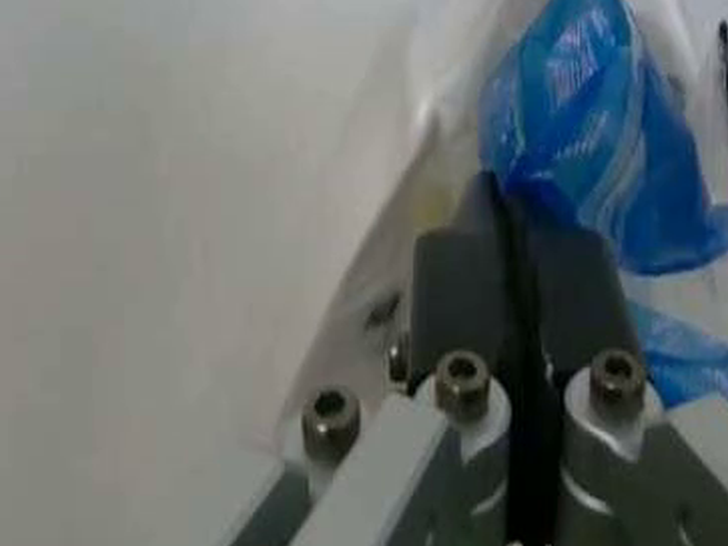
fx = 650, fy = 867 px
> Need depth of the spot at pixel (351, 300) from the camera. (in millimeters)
~408 millimeters
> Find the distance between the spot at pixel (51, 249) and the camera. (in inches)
~17.4 inches
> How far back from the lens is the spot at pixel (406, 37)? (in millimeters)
~410 millimeters
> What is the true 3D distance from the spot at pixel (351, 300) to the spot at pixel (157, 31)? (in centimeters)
~17.0 centimeters
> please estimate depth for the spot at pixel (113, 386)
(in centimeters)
~47.2 centimeters
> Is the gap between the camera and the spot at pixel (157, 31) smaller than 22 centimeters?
no
